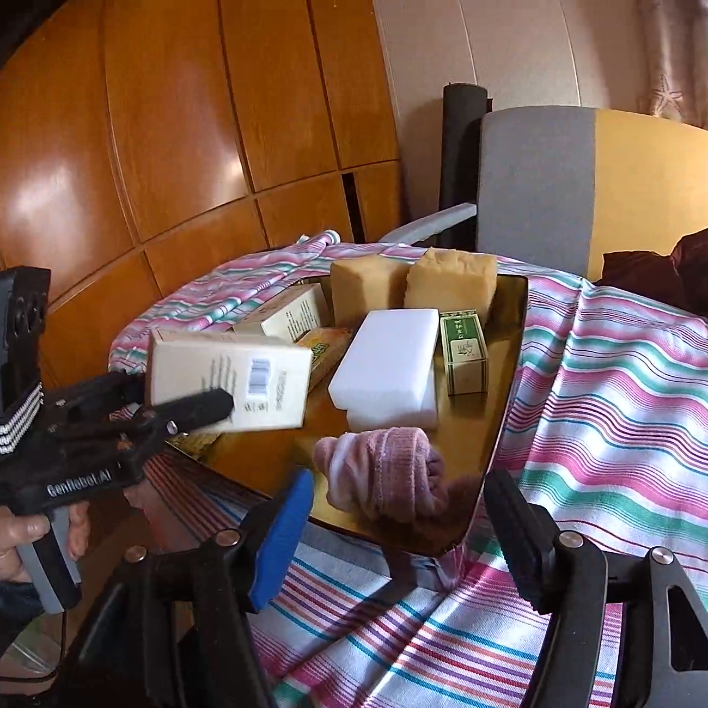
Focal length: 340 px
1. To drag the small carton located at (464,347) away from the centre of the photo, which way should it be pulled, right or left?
right
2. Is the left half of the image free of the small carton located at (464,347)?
yes
